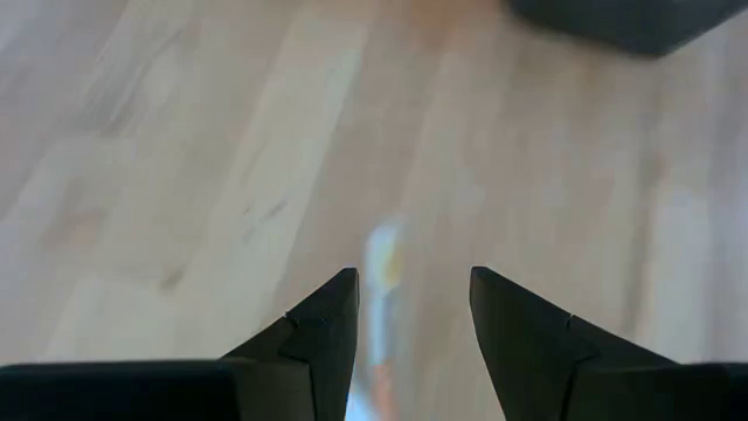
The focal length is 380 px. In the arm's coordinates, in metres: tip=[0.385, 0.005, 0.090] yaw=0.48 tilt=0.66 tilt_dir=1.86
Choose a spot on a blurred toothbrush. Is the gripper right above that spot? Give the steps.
Blurred toothbrush: pixel (382, 254)
Spot straight below the gripper: (371, 302)
Offset right in the image: about 0.005 m
Offset up in the image: about 0.025 m
Image right, in the arm's axes = (cos(yaw), sin(yaw)) = (cos(0.48), sin(0.48)) = (0.887, 0.462)
Image up, in the arm's axes = (-sin(yaw), cos(yaw)) = (-0.462, 0.887)
Move = offset right * image right + offset up * image up = 0.005 * (0.887, 0.462) + 0.025 * (-0.462, 0.887) = (-0.007, 0.024) m
Target = tip + move = (0.385, 0.005) + (-0.007, 0.024) = (0.378, 0.029) m
Distance to move = sqrt((-0.007)^2 + 0.024^2) = 0.025 m
Lined up (within 0.02 m)? 0.025 >= 0.02, so no
